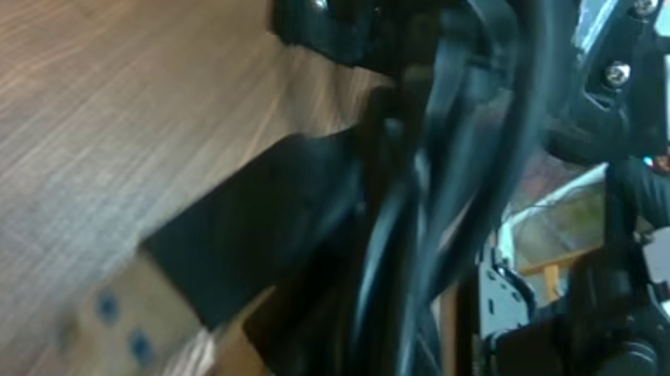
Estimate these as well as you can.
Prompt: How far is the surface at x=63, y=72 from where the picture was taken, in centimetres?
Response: 32.6cm

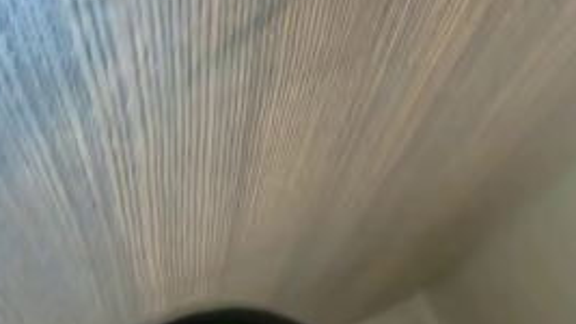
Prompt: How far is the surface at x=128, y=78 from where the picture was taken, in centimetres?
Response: 21.2cm

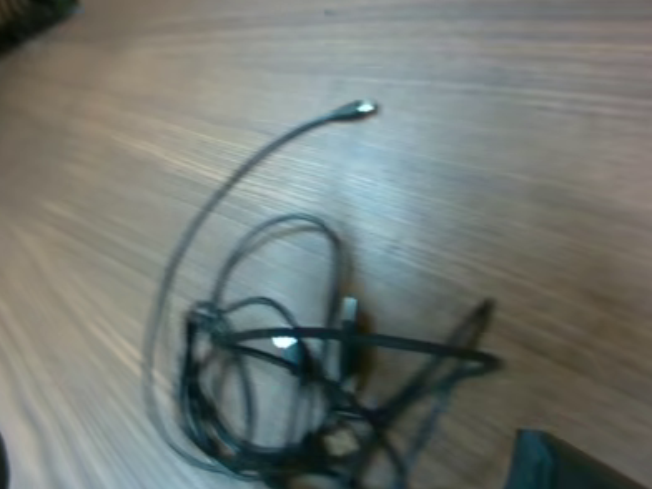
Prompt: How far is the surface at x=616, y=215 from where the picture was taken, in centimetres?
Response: 25.1cm

